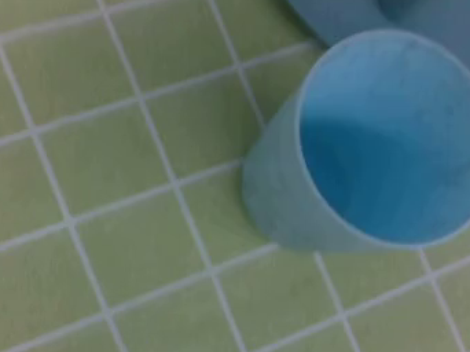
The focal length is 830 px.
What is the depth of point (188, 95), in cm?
36.9
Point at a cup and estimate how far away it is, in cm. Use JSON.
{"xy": [374, 143], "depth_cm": 35.5}
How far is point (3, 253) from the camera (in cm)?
33.5
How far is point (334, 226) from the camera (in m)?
0.294
